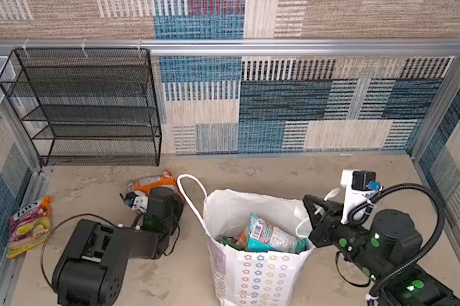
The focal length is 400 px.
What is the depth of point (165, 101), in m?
1.130
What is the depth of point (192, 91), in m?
1.108
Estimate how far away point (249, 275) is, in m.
0.758
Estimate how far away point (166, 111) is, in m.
1.158
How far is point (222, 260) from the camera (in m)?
0.748
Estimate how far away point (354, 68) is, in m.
1.068
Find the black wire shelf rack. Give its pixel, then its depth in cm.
(78, 106), 113.2 cm
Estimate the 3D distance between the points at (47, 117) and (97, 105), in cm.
14.2
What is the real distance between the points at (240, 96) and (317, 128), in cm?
27.8
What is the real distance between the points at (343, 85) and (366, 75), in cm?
6.4
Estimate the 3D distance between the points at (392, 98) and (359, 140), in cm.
16.6
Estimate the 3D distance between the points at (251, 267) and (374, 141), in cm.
75.6
